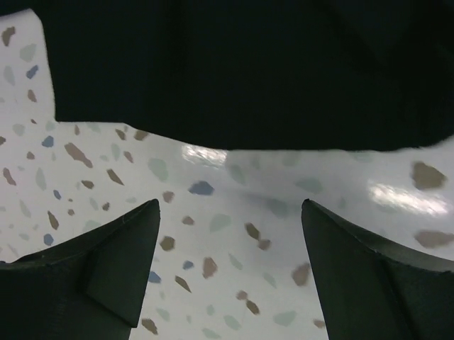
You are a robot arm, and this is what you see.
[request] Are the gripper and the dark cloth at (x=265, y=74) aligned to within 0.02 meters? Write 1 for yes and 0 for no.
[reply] 0
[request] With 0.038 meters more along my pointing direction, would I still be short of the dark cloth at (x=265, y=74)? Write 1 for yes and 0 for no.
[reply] 1
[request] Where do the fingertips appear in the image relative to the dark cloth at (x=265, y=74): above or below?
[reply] below
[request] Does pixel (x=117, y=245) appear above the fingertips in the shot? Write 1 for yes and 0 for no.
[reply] 0
